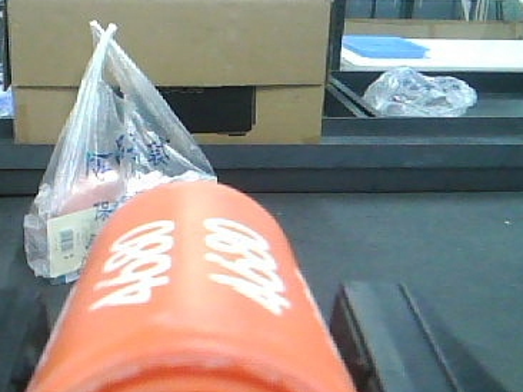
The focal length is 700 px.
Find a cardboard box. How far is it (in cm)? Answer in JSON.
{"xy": [202, 35], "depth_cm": 96.6}
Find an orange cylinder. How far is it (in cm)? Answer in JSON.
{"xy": [192, 382], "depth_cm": 7.9}
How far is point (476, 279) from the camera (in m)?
0.802
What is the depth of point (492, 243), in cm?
89.0
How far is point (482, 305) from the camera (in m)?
0.750
